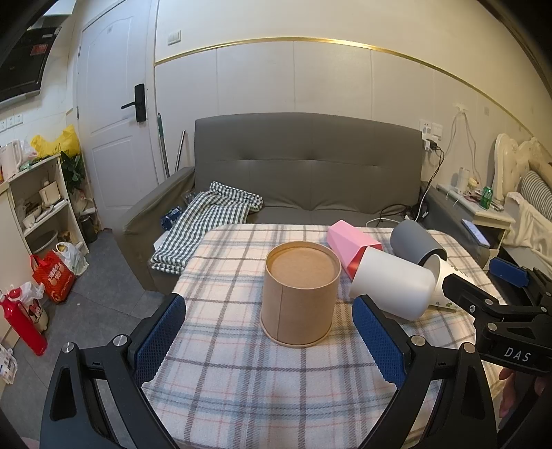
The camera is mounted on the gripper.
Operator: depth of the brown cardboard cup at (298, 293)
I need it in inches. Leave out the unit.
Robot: 6.7
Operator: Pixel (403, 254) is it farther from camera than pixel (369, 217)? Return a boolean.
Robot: false
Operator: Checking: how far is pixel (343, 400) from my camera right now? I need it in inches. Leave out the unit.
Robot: 5.8
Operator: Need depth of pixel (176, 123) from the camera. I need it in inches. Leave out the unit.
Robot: 39.3
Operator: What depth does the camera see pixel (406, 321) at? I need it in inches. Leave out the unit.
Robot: 8.6
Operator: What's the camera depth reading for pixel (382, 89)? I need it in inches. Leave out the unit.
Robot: 30.0
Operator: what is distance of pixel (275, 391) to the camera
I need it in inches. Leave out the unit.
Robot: 6.4
